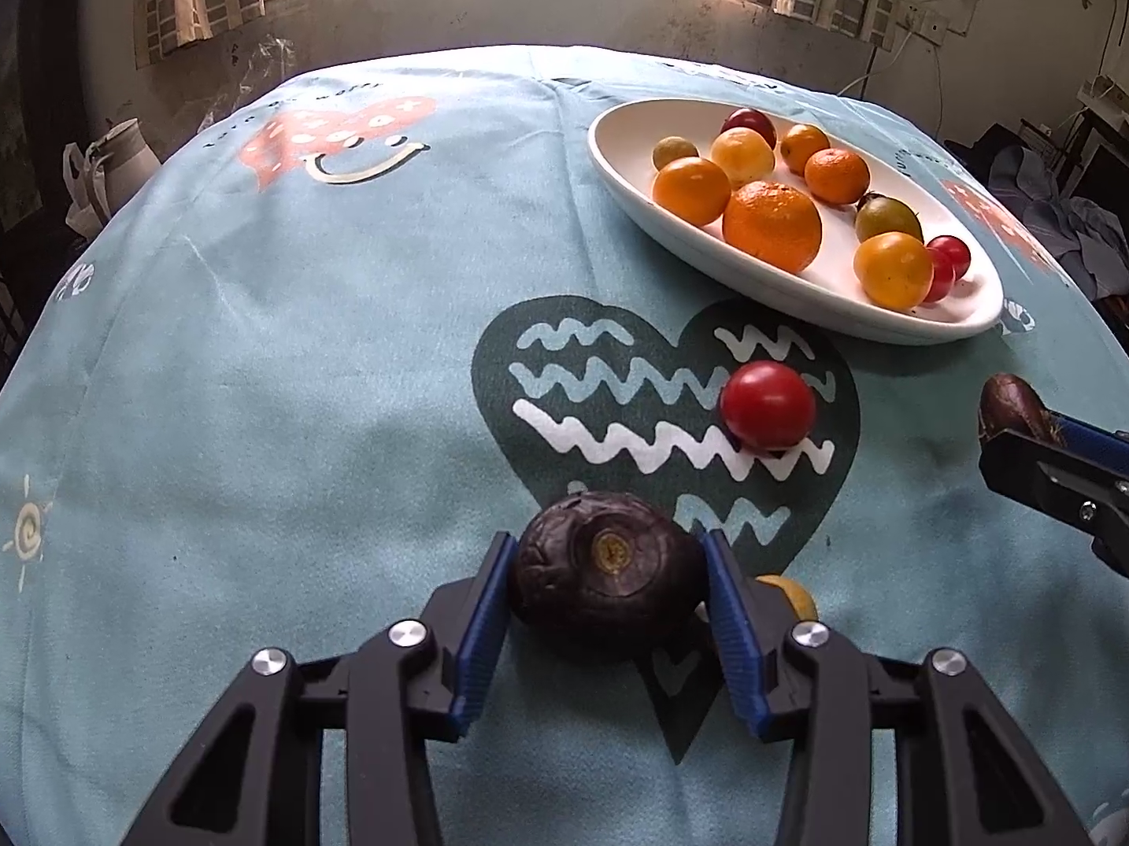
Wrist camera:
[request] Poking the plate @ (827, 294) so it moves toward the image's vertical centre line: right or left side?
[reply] Right.
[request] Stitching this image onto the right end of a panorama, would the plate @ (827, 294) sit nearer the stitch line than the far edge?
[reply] No.
